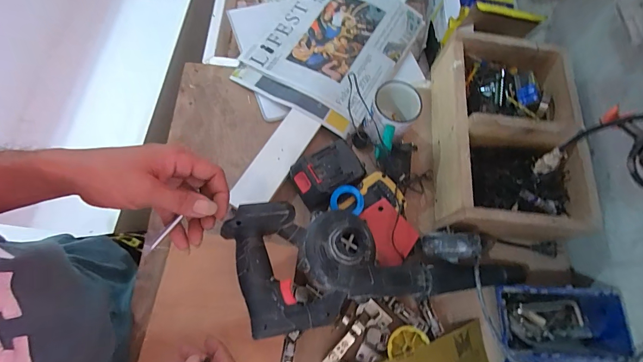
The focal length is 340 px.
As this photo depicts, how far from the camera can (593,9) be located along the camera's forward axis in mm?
582

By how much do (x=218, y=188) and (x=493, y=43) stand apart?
0.54 meters

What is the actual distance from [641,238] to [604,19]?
14.31 inches

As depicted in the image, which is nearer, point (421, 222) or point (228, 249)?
point (228, 249)

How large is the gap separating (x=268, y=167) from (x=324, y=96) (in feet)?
0.55

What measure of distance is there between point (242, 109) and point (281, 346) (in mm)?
399

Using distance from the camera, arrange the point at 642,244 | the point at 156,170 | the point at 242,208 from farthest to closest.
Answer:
the point at 642,244, the point at 242,208, the point at 156,170

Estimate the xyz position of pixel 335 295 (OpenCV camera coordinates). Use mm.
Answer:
(18, 143, 425)

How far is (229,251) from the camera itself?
1.668 feet

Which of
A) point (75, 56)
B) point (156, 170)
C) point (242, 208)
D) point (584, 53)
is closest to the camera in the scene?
point (156, 170)

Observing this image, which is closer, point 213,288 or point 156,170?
point 156,170

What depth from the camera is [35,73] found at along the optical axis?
72.29 inches

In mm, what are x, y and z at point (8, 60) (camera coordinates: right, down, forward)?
(-1610, -620, 1760)

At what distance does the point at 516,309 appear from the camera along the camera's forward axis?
523mm

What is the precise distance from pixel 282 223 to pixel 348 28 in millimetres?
445

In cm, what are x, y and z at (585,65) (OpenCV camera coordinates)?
(46.7, -20.5, 58.5)

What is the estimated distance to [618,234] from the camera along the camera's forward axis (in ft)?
1.65

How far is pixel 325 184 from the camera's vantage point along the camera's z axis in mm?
528

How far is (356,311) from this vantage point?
52.4 centimetres

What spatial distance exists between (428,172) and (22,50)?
218.7 centimetres

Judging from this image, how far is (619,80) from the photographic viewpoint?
505mm

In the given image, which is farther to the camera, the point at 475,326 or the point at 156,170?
the point at 475,326

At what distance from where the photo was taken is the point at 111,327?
1.418ft
